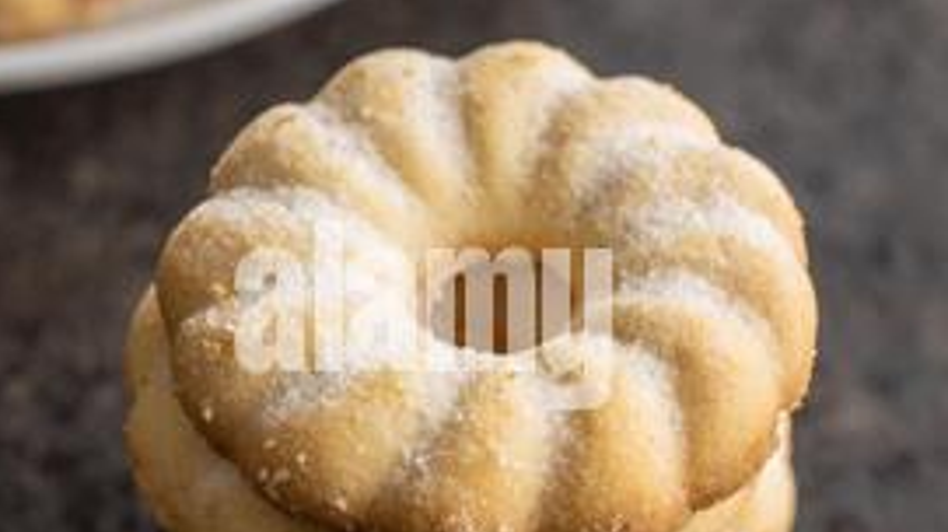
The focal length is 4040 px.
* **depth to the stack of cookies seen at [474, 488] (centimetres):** 36
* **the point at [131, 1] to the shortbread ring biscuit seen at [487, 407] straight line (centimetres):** 13
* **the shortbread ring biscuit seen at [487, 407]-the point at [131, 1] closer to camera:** shortbread ring biscuit seen at [487, 407]
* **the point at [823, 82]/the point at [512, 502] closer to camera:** point at [512, 502]
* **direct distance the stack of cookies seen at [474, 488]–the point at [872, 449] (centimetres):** 10
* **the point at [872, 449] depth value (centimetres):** 45
